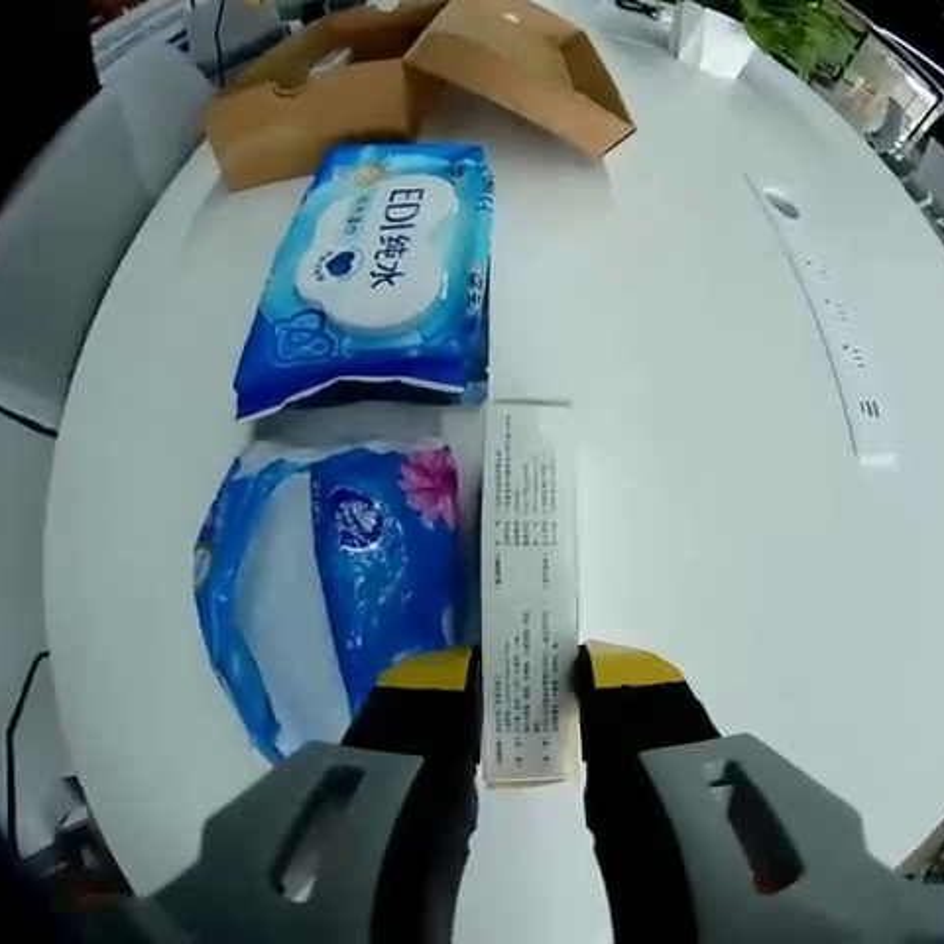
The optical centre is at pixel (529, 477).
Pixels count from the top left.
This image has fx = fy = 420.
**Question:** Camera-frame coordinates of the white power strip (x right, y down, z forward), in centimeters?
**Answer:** 22.0, -10.3, 24.1

